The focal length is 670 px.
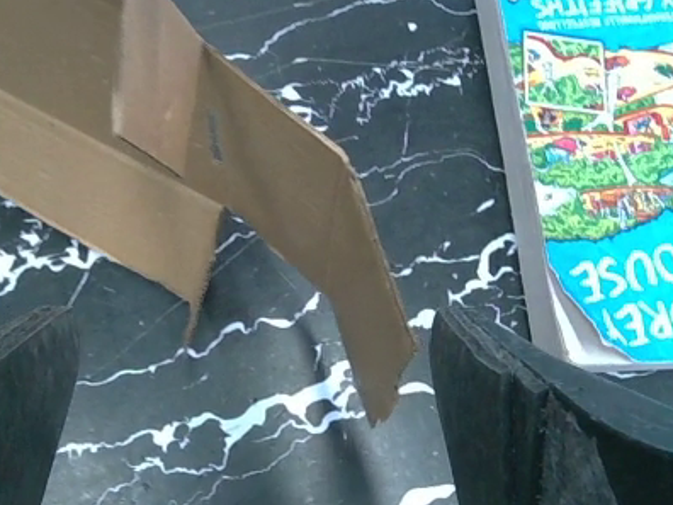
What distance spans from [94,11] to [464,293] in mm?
193

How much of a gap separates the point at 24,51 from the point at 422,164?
18.0cm

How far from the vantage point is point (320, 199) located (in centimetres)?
18.5

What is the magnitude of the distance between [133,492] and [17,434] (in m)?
0.17

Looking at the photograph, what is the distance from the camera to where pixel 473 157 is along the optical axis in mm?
325

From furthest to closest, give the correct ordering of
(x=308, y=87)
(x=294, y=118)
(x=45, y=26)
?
(x=308, y=87), (x=45, y=26), (x=294, y=118)

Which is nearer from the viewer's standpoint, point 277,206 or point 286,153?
point 286,153

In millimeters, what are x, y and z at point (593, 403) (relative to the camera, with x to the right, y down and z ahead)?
(33, 20, 89)

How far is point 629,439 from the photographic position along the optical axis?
0.07 m

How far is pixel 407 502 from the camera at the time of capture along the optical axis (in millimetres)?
275

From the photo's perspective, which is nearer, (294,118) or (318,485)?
(294,118)

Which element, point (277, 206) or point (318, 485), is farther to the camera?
point (318, 485)

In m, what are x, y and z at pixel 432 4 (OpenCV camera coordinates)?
(0.049, -0.129, 0.350)

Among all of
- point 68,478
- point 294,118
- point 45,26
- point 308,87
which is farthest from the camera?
point 308,87

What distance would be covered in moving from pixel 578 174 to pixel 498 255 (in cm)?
4.9

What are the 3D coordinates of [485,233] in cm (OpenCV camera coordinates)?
(6.8, -0.9, 31.3)

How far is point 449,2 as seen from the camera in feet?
1.15

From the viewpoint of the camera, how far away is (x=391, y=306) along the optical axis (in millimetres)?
166

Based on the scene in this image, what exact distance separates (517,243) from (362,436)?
11.1cm

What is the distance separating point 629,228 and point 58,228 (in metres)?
0.25

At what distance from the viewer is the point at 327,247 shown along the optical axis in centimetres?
19.8

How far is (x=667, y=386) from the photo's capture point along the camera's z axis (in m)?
0.30

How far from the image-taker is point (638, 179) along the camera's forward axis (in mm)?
298
